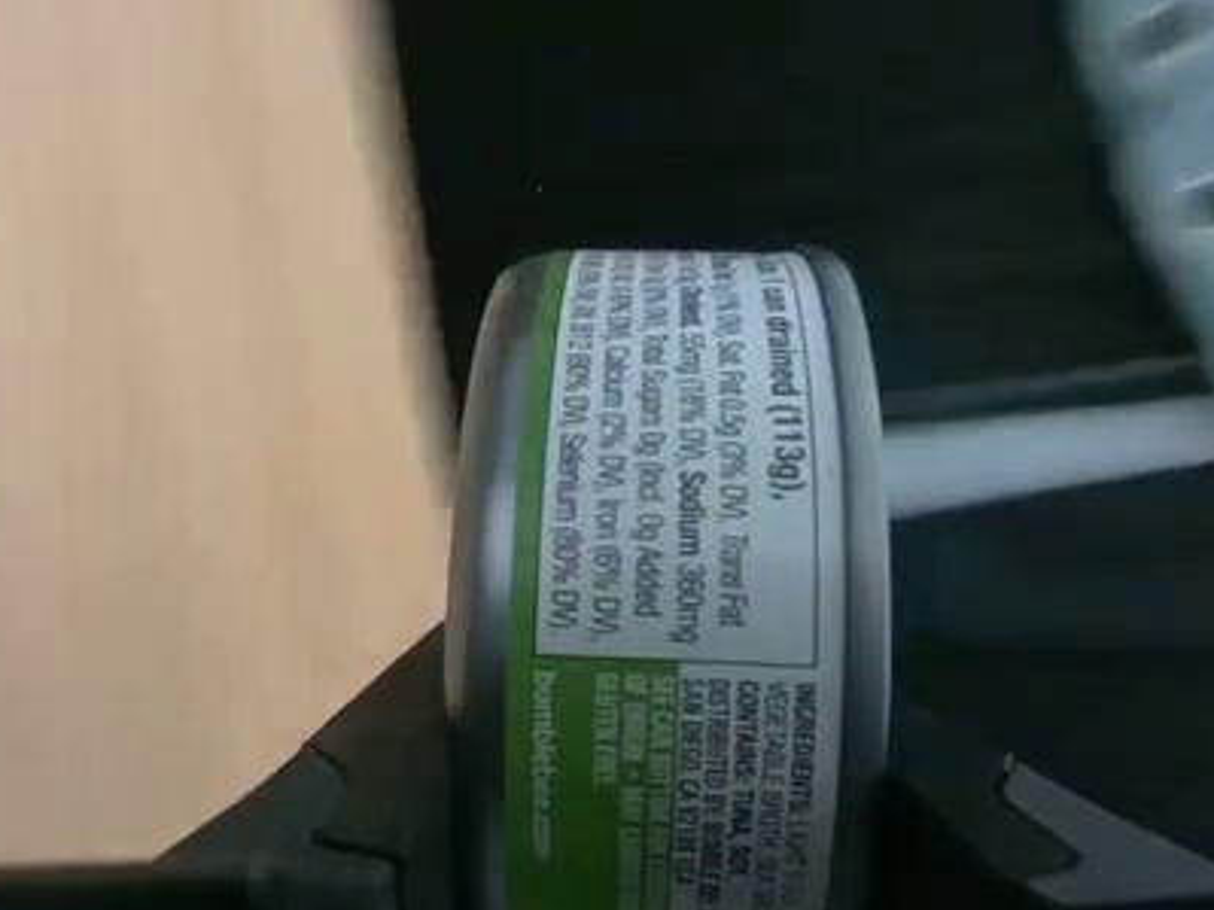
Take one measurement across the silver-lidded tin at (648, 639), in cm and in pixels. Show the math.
Actual size ~ 3.3 cm
Endpoints: (448, 639), (886, 639)
Size in the image = 886 - 448 = 438 px
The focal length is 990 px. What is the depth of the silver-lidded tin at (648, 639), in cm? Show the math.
Distance = focal length * actual size / size in the image = 990 * 3.3 / 438 = 7.5 cm
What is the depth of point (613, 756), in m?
0.07
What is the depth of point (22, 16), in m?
0.19
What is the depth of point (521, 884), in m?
0.08
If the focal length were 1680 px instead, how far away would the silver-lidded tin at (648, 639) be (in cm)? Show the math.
Distance = focal length * actual size / size in the image = 1680 * 3.3 / 438 = 12.7 cm
